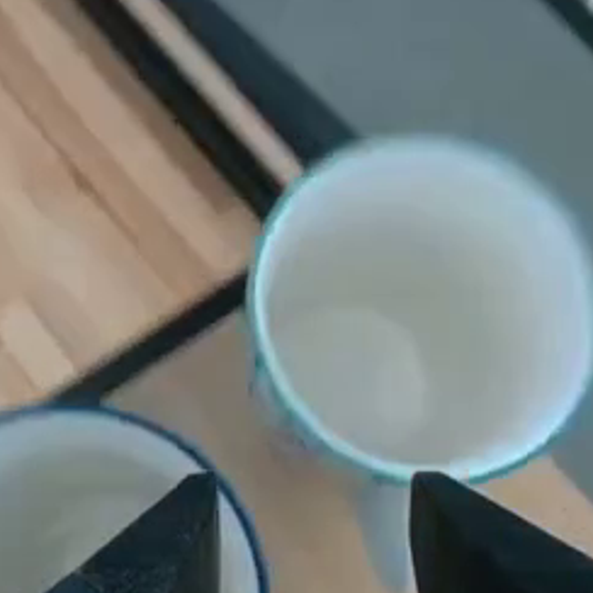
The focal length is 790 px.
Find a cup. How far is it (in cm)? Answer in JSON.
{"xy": [414, 370], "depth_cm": 27.5}
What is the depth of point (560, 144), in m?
1.390
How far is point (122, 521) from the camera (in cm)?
18.0
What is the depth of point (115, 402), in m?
0.280
